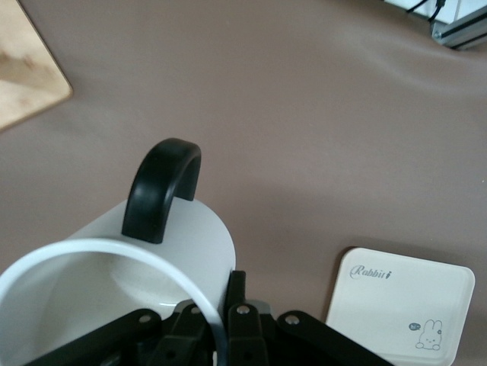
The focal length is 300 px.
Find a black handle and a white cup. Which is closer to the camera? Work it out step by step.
Black handle: at (168, 171), depth ≈ 11.3 cm
White cup: at (77, 284), depth ≈ 16.2 cm
Comparison: 11.3 < 16.2
Answer: black handle
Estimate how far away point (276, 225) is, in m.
0.516
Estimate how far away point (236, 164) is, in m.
0.493
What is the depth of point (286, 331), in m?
0.106
